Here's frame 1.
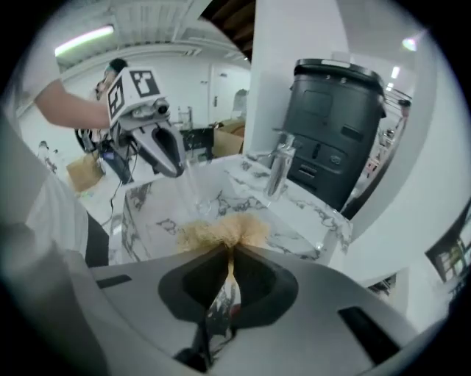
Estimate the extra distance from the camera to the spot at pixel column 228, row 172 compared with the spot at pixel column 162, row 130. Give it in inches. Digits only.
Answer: 8.9
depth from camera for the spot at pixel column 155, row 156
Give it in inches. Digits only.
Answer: 5.9
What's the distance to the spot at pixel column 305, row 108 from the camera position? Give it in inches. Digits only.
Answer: 18.3
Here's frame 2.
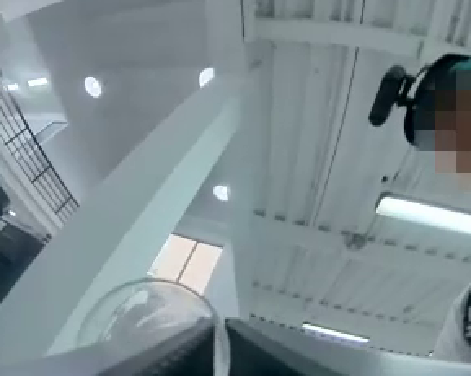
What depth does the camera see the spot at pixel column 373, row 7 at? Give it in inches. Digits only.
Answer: 43.9
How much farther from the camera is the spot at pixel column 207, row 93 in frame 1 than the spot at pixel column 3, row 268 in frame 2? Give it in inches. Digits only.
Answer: 69.8
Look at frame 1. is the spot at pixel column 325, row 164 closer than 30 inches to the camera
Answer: Yes.
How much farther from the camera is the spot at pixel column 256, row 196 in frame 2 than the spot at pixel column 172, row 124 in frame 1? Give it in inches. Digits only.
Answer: 89.6
